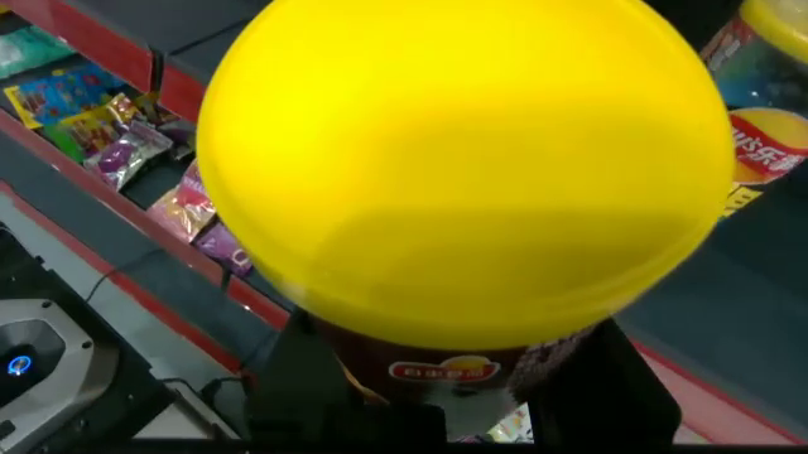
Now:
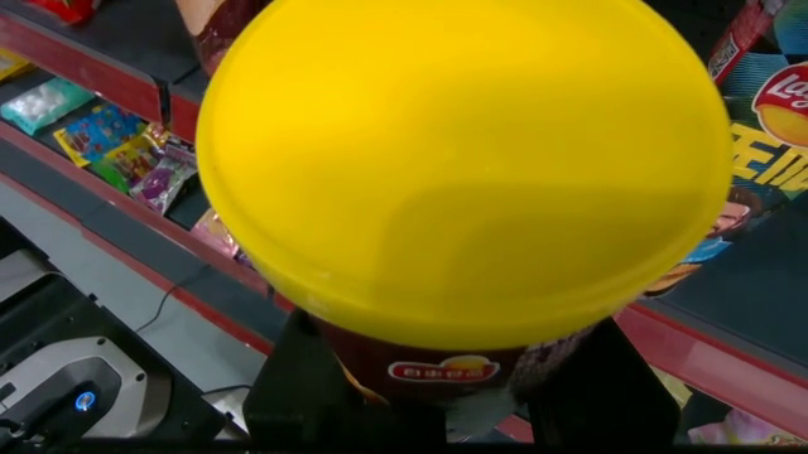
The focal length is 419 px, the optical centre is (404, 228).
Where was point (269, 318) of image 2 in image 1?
[215, 310]
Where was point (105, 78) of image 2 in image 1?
[95, 39]
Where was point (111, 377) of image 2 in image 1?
[54, 342]
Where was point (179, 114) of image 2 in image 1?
[171, 86]
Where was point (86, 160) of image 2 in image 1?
[38, 123]
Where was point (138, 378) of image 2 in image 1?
[84, 346]
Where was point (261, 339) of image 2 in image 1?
[200, 333]
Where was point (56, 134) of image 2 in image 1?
[7, 90]
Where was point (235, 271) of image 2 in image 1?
[187, 257]
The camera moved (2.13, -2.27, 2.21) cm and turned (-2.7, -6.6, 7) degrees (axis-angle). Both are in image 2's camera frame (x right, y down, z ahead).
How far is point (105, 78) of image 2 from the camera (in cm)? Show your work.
In image 1: (95, 39)
Lens distortion: small
With the camera's turn undone = (95, 39) rotated by (2.7, 6.6, -7) degrees = (139, 65)
Shift in x = 139 - 105 = 34 px
Pixels from centre = 139 - 404 = -265 px
Depth = (focal length × move right - pixels from centre × move ahead) / shift = (419 × 2.13 - (-265) × 2.21) / 34 = (892.47 - (-585.65)) / 34 = 1478.12 / 34 = 43.5 cm
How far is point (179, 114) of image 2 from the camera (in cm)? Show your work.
In image 1: (171, 86)
Lens distortion: small
With the camera's turn undone = (171, 86) rotated by (2.7, 6.6, -7) degrees = (212, 98)
Shift in x = 212 - 179 = 33 px
Pixels from centre = 212 - 404 = -192 px
Depth = (focal length × move right - pixels from centre × move ahead) / shift = (419 × 2.13 - (-192) × 2.21) / 33 = (892.47 - (-424.32)) / 33 = 1316.79 / 33 = 39.9 cm
